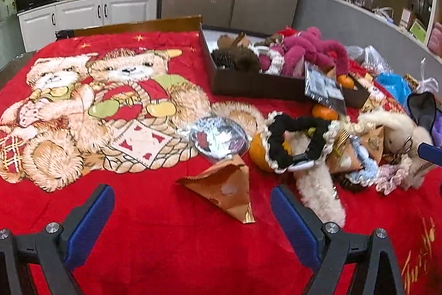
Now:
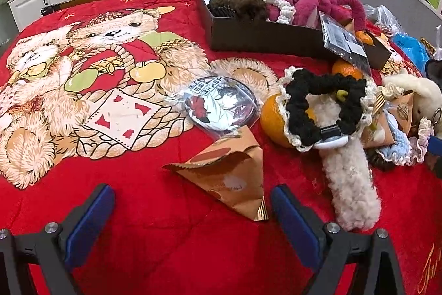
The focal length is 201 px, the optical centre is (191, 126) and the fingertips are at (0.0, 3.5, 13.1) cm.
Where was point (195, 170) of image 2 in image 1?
[199, 181]
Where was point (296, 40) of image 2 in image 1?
[283, 87]
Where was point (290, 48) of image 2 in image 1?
[277, 94]
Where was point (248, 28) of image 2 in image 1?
[244, 77]
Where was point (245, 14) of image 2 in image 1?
[242, 66]
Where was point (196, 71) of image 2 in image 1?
[200, 112]
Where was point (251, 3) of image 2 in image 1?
[246, 59]
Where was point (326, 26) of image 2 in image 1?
[309, 74]
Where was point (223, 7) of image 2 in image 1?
[224, 58]
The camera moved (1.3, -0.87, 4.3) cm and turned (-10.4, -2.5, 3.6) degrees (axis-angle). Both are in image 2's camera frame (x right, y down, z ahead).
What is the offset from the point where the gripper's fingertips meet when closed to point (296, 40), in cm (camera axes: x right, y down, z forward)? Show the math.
Match in image 1: (283, 87)
Lens distortion: too large to triangulate
Estimated depth ≈ 18.8 cm
Right of the camera ≈ 11.7 cm
Down from the camera ≈ -9.6 cm
From the fingertips = (right, down, depth) − fingertips = (11.7, -9.6, 18.8) − (0.0, 3.5, 13.1) = (11.7, -13.1, 5.7) cm
Is that point where the fingertips would close? no
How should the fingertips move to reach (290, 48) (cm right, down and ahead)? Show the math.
Match in image 1: (277, 94)
Lens distortion: too large to triangulate
Estimated depth ≈ 19.8 cm
Right of the camera ≈ 11.3 cm
Down from the camera ≈ -8.9 cm
From the fingertips = (right, down, depth) − fingertips = (11.3, -8.9, 19.8) − (0.0, 3.5, 13.1) = (11.3, -12.4, 6.7) cm
Is that point where the fingertips would close? no
